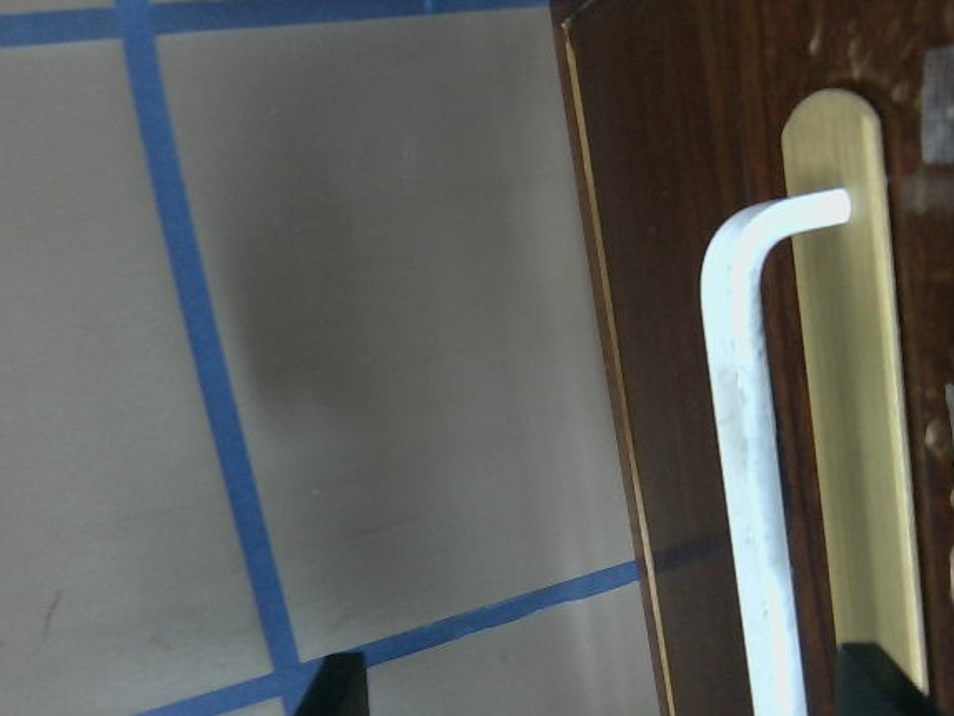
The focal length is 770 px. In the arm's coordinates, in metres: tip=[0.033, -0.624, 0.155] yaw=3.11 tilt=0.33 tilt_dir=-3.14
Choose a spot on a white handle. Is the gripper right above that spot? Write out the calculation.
White handle: at (738, 252)
Where the gripper would land: (443, 498)
Offset right in the picture ≈ 0.032 m
Offset up in the picture ≈ 0.085 m
Picture right, in the arm's axes = (cos(yaw), sin(yaw)) = (cos(3.11), sin(3.11)) = (-1.000, 0.032)
Picture up, in the arm's axes = (-sin(yaw), cos(yaw)) = (-0.032, -1.000)
Move = offset right × picture right + offset up × picture up = 0.032 × (-1.000, 0.032) + 0.085 × (-0.032, -1.000) = (-0.035, -0.084) m
Goal = tip + move = (0.033, -0.624) + (-0.035, -0.084) = (-0.002, -0.708) m
Length of the move = √((-0.035)² + (-0.084)²) = 0.091 m
Lined up (within 0.02 m)? 0.091 ≥ 0.02, so no
